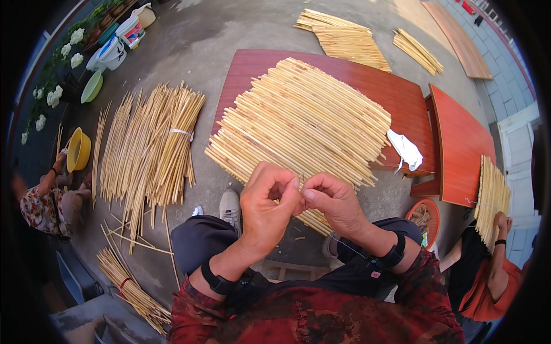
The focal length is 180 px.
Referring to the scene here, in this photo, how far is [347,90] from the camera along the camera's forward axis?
0.544 metres

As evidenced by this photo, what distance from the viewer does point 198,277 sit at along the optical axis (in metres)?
0.224

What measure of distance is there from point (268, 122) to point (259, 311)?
0.495 metres

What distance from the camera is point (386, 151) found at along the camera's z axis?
1.701 ft

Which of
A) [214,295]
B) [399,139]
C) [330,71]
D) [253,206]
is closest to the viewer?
[253,206]

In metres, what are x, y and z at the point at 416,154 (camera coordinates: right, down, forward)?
(0.518, -0.060, 0.495)

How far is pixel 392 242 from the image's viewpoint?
231 millimetres

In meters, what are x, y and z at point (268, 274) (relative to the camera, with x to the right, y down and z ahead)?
(-0.032, 0.442, 0.659)

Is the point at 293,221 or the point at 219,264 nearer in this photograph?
the point at 219,264

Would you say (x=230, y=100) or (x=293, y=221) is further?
(x=293, y=221)

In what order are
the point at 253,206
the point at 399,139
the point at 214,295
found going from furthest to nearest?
the point at 399,139, the point at 214,295, the point at 253,206

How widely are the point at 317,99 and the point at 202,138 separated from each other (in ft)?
1.767

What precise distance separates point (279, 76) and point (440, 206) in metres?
1.095

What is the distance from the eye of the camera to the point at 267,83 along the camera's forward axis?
0.561 meters

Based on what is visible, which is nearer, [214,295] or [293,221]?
[214,295]

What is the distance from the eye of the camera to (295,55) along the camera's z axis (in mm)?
609

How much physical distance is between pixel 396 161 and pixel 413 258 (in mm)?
404

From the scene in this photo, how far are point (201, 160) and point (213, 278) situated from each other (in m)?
0.623

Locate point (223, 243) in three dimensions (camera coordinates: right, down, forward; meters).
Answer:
(-0.100, 0.139, 0.304)

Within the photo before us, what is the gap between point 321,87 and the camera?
0.554 metres

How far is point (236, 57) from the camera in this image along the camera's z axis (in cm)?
60.5

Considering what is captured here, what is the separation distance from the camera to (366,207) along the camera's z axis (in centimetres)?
70.0

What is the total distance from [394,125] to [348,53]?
0.544m
